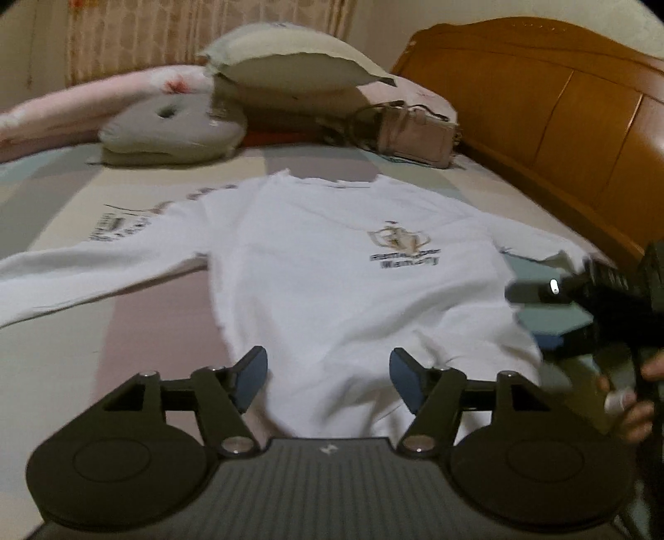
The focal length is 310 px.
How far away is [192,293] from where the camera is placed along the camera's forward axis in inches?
10.33

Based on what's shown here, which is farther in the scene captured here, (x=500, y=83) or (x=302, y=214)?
(x=500, y=83)

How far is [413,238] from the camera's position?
1.196ft

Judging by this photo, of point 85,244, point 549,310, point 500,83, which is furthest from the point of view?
point 500,83

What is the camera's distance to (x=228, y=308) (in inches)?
9.98

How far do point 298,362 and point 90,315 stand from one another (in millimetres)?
194

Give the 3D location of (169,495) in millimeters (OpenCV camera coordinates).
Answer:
(-29, 40, 41)

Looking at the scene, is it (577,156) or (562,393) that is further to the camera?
(577,156)

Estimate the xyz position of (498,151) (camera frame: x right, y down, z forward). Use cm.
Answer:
(56.4, -42.6, 85.6)

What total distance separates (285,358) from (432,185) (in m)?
0.54

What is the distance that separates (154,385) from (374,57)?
2.75m

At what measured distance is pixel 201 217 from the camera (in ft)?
1.21

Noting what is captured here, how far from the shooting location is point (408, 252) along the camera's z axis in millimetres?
332

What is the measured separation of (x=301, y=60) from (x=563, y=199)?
28.91 inches

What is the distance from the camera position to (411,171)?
0.66 metres

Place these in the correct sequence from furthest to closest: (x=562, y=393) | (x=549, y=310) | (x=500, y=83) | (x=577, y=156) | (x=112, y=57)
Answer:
1. (x=112, y=57)
2. (x=500, y=83)
3. (x=577, y=156)
4. (x=549, y=310)
5. (x=562, y=393)

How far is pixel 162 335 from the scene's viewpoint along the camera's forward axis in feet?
0.72

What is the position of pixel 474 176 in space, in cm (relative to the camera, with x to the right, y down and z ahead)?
(40.4, -28.6, 75.4)

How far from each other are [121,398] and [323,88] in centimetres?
78.7

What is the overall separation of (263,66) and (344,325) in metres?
0.60

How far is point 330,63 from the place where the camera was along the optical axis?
1.880 ft

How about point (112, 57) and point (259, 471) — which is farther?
point (112, 57)

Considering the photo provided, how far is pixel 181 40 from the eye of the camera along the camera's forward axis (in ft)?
5.22
